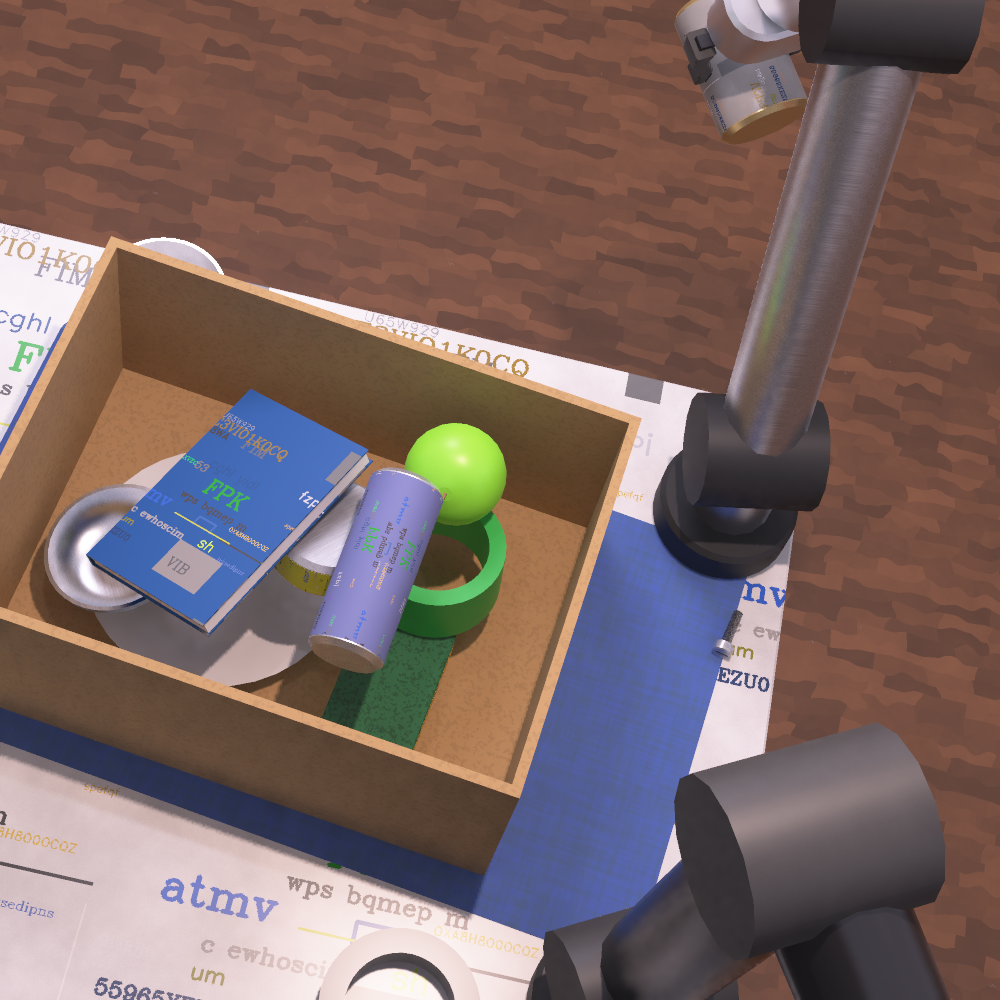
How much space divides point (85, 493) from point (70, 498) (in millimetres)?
12

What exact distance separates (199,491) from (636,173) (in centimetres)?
143.3

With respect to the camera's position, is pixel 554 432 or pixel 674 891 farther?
pixel 554 432

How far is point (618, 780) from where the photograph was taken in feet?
4.811

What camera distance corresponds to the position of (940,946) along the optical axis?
2258 mm

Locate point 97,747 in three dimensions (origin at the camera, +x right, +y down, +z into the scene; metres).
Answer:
(-0.288, 0.177, 1.422)

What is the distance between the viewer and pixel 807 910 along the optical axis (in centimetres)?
92.6

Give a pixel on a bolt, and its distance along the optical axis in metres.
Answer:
(725, 644), 1.513 metres

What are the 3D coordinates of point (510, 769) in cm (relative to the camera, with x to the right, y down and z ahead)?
(0.7, 19.0, 140.2)

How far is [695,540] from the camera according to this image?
5.012ft

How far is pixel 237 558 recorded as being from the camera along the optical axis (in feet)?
4.427

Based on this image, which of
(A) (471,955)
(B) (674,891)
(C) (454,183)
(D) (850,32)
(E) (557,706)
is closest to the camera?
(B) (674,891)

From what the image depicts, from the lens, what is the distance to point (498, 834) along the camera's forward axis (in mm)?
1337

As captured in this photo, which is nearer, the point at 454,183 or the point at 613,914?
the point at 613,914

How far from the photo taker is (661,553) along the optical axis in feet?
5.112

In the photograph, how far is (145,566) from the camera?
136.2 centimetres

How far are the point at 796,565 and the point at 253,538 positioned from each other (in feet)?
4.015

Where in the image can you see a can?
[376,570]

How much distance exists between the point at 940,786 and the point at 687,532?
0.953 metres
